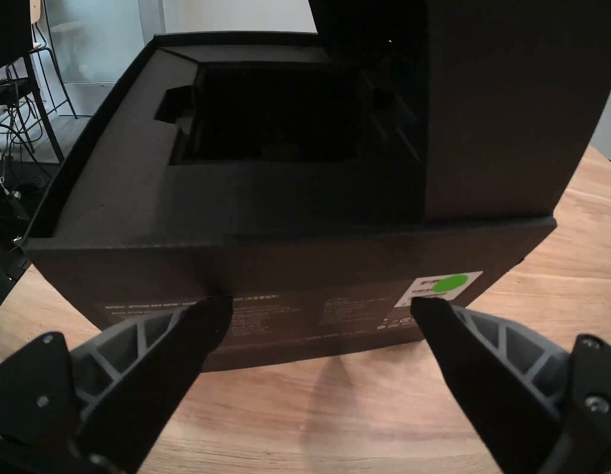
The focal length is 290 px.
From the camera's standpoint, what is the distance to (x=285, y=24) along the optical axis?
1549mm

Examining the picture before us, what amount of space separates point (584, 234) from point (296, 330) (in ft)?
1.48

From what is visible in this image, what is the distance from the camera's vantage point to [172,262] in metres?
0.09

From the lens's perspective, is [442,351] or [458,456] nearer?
[442,351]

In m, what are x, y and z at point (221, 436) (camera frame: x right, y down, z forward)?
(-0.055, 0.130, 0.178)

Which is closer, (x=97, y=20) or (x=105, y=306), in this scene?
(x=105, y=306)

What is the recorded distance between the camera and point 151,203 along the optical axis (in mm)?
97

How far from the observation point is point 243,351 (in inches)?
7.00

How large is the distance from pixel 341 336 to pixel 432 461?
10.9 cm

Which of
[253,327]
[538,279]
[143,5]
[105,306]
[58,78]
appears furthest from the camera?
[58,78]

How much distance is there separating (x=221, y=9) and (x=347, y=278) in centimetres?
202.1

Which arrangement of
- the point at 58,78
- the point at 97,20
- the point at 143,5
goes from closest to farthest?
the point at 143,5
the point at 97,20
the point at 58,78

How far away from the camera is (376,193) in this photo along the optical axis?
11.0cm

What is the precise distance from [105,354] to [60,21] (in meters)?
2.68

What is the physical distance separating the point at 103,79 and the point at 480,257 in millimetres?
2563

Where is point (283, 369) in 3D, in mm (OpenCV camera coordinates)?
(-16, 98, 212)

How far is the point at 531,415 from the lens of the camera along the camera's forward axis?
4.8 cm

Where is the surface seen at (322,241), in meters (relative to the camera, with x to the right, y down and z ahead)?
(0.005, 0.001, 0.095)

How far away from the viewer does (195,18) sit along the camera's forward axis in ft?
5.14

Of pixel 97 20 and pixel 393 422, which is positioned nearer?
pixel 393 422

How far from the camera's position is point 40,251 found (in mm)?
80

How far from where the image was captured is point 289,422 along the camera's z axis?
18.8 cm

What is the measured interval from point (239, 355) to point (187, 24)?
2098 mm
